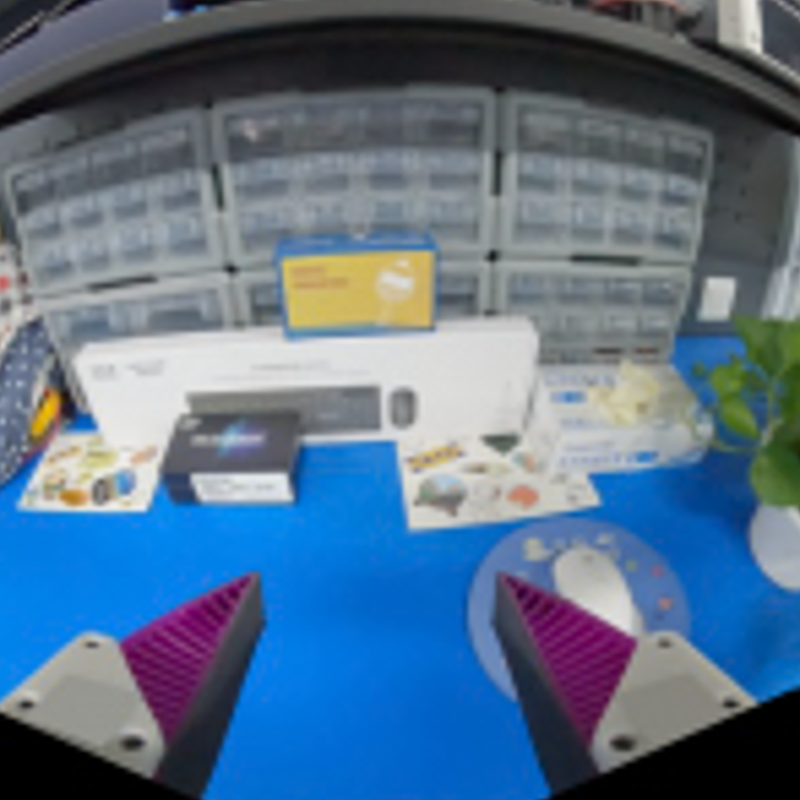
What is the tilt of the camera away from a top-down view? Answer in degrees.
53 deg

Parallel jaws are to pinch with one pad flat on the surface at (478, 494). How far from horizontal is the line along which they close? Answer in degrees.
89 deg

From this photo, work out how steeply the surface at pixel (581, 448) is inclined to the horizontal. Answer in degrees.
89 deg

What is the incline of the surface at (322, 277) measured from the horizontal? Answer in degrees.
88 deg

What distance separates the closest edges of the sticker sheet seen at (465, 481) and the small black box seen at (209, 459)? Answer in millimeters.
110 millimeters

